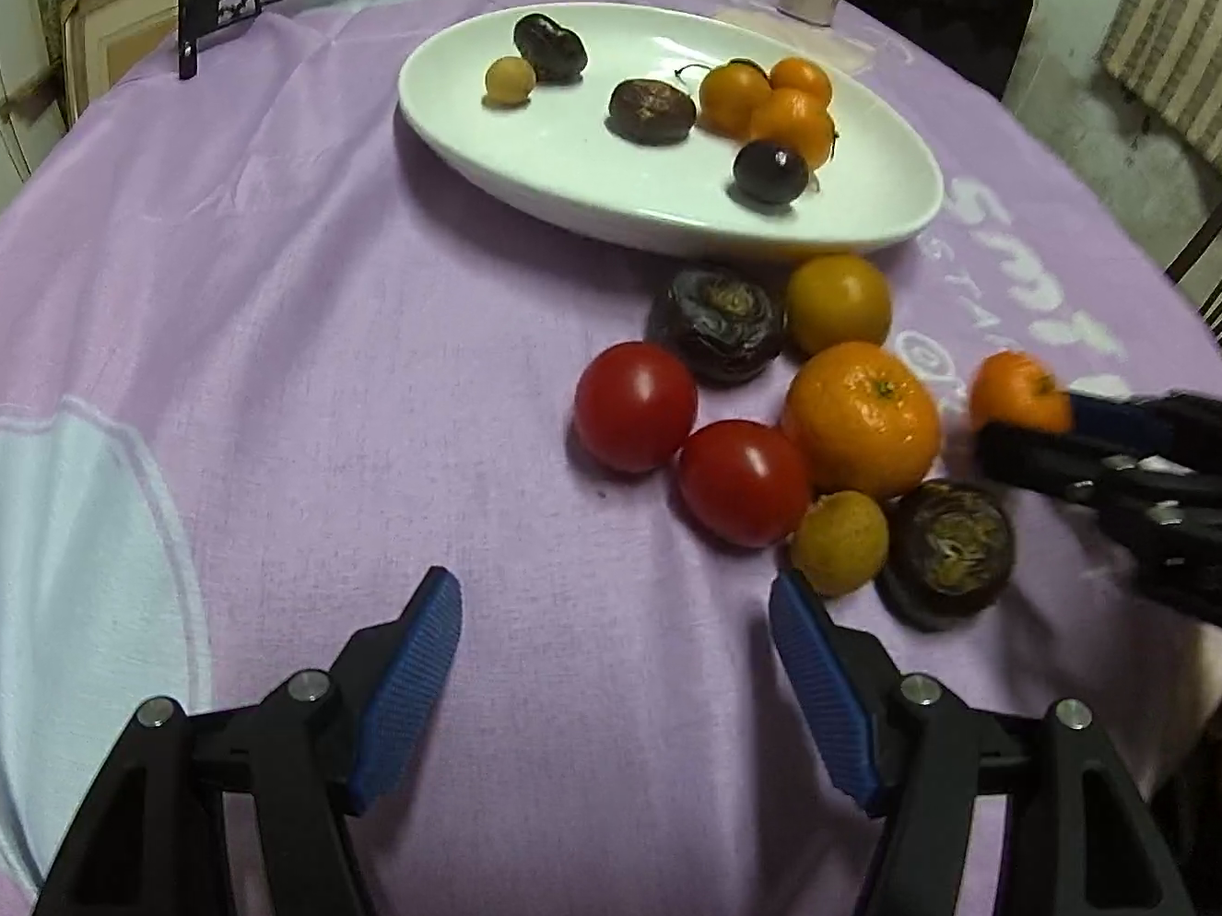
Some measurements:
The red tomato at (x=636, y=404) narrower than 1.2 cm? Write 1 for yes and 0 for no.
0
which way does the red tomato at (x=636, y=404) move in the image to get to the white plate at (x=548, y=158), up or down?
Up
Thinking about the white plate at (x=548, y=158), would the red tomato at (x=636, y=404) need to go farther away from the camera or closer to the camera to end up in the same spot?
Farther
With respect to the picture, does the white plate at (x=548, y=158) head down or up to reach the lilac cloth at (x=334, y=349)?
Down
